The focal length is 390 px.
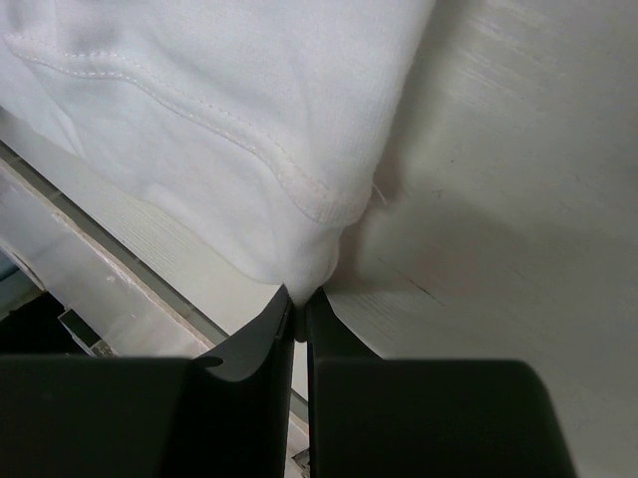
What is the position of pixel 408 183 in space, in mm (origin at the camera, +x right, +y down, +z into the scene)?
(21, -15, 93)

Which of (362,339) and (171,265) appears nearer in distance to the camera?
(362,339)

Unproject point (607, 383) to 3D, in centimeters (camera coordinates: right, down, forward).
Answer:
(7.0, 3.4, 9.4)

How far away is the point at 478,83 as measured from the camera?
0.230 ft

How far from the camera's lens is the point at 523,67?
0.06 m

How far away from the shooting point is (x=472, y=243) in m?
0.09

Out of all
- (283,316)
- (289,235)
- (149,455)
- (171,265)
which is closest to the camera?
(149,455)

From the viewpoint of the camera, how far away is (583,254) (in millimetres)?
78

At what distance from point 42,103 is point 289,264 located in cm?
16.4

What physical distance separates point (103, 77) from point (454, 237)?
0.446 ft

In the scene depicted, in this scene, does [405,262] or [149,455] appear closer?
[149,455]

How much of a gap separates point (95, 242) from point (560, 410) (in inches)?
12.56

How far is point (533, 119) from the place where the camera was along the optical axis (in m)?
0.07

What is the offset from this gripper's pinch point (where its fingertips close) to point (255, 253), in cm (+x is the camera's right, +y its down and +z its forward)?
(-1.9, -1.3, 0.7)

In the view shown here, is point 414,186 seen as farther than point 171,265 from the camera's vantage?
No

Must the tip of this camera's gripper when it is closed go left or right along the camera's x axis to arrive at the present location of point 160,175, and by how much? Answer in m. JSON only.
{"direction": "left", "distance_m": 0.061}

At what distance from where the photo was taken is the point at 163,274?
258mm

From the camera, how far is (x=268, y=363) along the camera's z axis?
0.07m

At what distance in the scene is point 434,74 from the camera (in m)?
0.07

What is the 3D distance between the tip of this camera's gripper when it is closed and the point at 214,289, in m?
0.09

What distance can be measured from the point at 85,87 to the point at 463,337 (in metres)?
0.17

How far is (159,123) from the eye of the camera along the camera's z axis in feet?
0.47

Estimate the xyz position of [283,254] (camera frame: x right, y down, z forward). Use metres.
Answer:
(-0.012, 0.003, 0.136)

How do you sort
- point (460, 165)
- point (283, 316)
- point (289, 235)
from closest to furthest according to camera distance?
1. point (460, 165)
2. point (283, 316)
3. point (289, 235)

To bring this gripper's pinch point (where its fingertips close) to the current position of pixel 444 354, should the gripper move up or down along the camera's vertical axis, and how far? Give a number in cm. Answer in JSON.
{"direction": "down", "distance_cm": 1.9}

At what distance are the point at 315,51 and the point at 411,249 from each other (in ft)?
0.18

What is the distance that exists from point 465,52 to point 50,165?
0.29m
